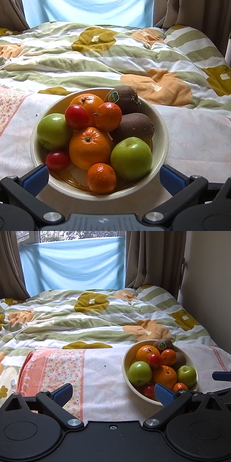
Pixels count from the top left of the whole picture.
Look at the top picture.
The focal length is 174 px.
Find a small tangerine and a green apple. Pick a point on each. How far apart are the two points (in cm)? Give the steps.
Small tangerine: at (101, 178), depth: about 18.9 cm
Green apple: at (131, 158), depth: about 19.5 cm
Gap in the image plane: about 4.1 cm
Depth gap = 19.5 - 18.9 = 0.6 cm
Straight-line distance = sqrt(gap in the image plane^2 + depth gap^2) = sqrt(4.1^2 + 0.6^2) = 4.1 cm
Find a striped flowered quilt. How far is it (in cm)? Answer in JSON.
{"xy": [91, 52], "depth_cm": 80.3}
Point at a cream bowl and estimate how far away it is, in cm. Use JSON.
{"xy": [163, 131], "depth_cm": 23.8}
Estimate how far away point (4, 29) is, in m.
1.170
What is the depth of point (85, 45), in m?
0.854
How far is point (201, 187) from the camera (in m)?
0.074
